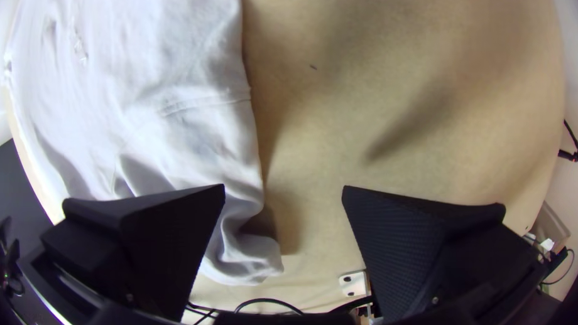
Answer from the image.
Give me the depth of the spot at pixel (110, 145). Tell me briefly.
Close to 14.0 centimeters.
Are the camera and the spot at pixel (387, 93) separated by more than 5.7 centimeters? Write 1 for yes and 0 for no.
1
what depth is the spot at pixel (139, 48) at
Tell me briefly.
Looks like 9.9 centimeters.
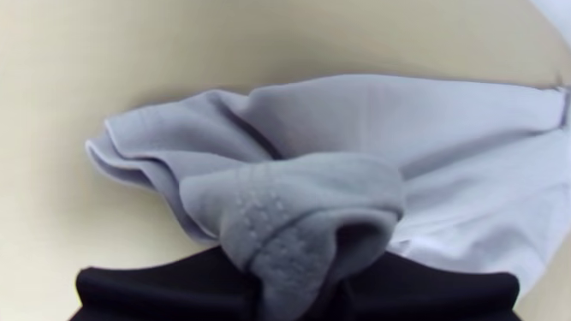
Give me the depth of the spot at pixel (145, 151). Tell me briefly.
Close to 10.3 centimeters.
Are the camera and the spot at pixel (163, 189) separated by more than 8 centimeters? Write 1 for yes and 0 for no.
1
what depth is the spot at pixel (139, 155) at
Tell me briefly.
Looks like 10.2 centimeters.
